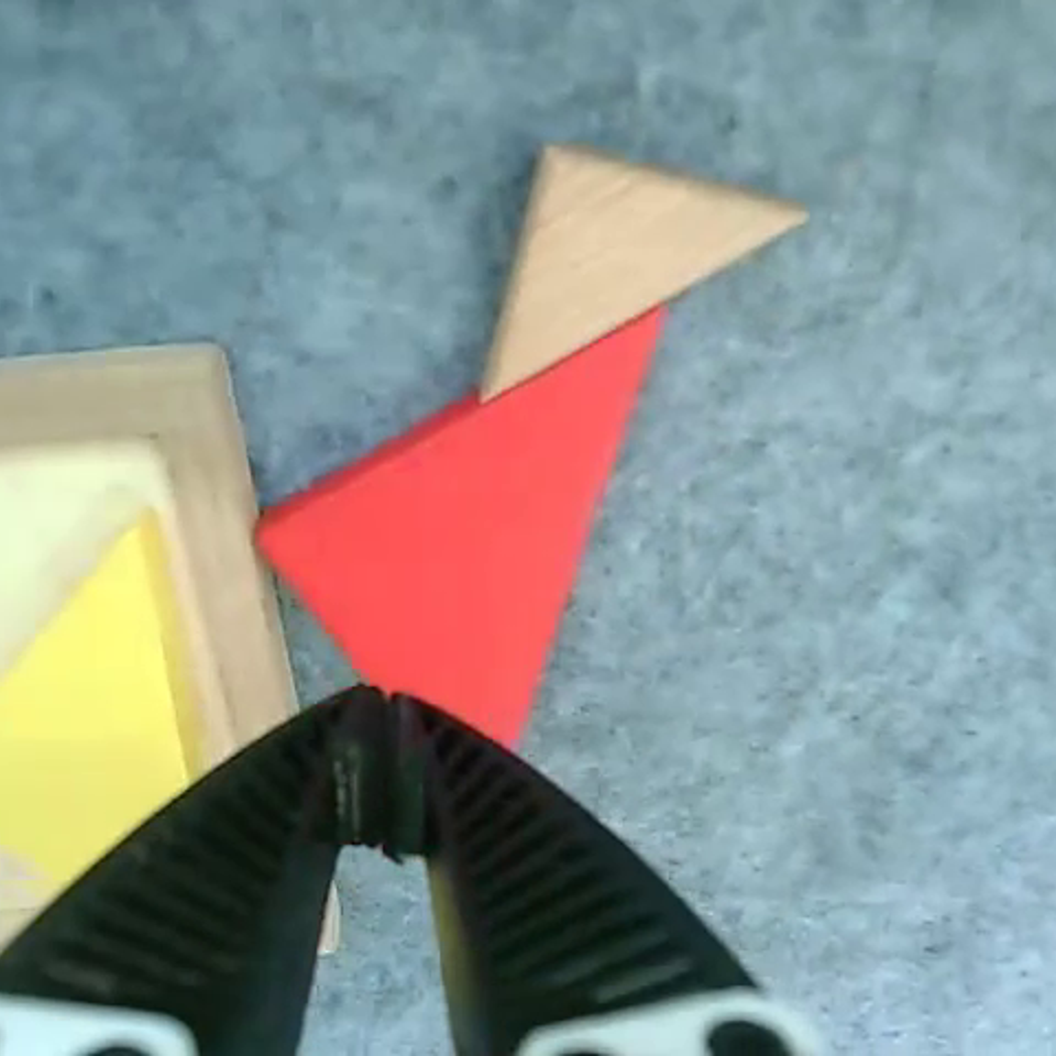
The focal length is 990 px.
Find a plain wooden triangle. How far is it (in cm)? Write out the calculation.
Pixel: (619, 247)
Opposite edges: (556, 146), (648, 311)
Span in pixels = sqrt((648 - 556)**2 + (311 - 146)**2) = 189 px
Actual span ~ 2.5 cm
Depth = focal length * actual span / span in pixels = 990 * 2.5 / 189 = 13.1 cm
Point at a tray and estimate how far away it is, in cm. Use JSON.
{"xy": [218, 452], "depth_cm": 14.4}
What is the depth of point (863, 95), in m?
0.127
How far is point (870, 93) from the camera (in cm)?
12.7
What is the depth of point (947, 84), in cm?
12.7
